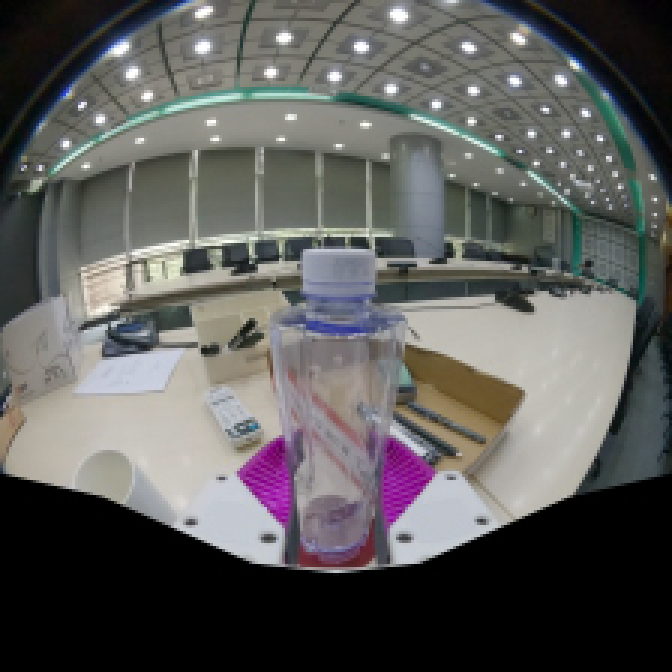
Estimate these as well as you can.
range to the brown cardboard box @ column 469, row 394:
36.1 cm
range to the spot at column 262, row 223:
490.8 cm
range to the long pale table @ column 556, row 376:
42.3 cm
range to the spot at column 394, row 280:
204.5 cm
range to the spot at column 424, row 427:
33.2 cm
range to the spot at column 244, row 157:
415.5 cm
